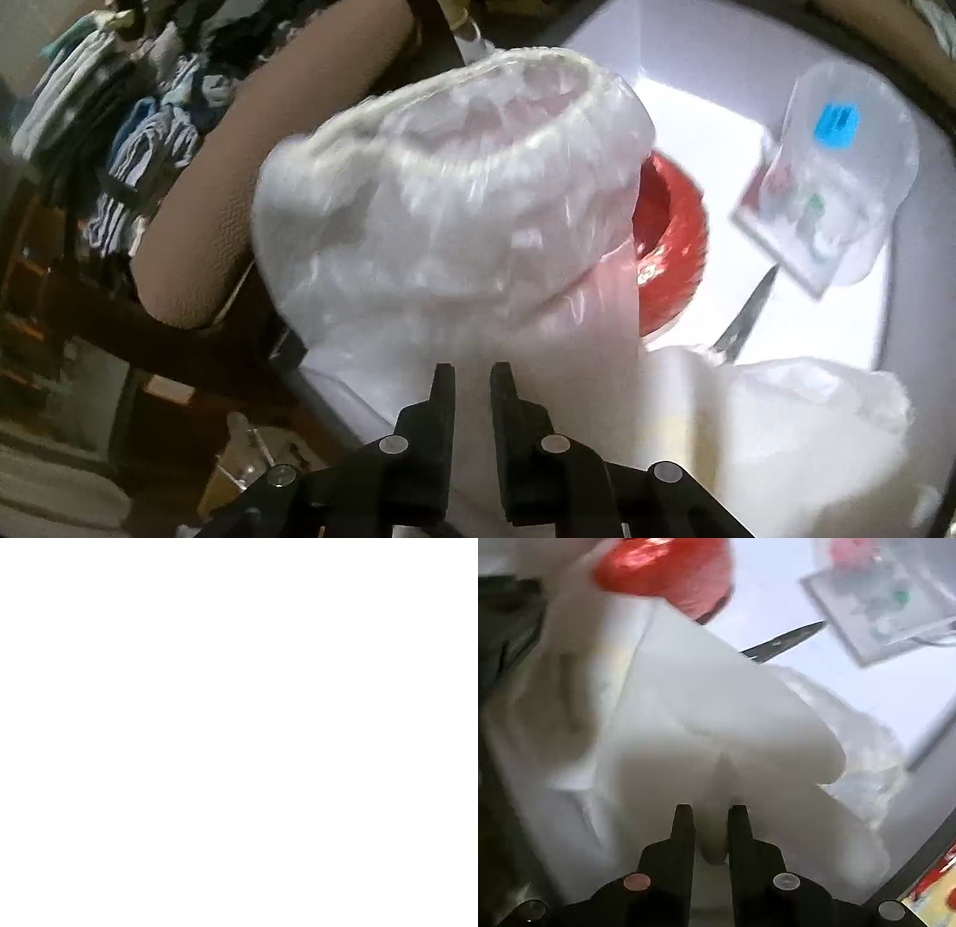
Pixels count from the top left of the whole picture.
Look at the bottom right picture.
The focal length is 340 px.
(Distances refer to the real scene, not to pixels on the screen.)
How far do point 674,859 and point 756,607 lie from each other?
0.203 metres

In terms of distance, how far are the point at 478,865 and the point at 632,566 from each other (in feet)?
0.775

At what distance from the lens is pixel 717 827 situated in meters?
0.120

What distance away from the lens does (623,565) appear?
16.1cm

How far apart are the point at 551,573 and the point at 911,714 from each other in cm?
23.9

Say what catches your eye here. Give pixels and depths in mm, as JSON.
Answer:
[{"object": "knife", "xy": [784, 642], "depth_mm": 229}]

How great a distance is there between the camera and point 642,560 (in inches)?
6.44

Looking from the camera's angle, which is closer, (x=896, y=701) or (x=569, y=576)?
(x=569, y=576)

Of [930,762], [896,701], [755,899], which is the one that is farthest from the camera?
[896,701]

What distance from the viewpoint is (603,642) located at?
0.488ft

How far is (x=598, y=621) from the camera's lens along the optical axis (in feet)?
0.493

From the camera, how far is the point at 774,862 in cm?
8.8

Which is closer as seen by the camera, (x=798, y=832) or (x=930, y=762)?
(x=798, y=832)

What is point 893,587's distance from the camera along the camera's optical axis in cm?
23.4

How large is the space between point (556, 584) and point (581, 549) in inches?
0.93

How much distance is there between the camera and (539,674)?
14.5 centimetres

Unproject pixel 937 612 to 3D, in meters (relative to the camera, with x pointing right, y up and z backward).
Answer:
(0.182, 0.097, -0.227)

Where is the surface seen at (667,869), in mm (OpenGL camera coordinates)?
(-13, -36, -84)
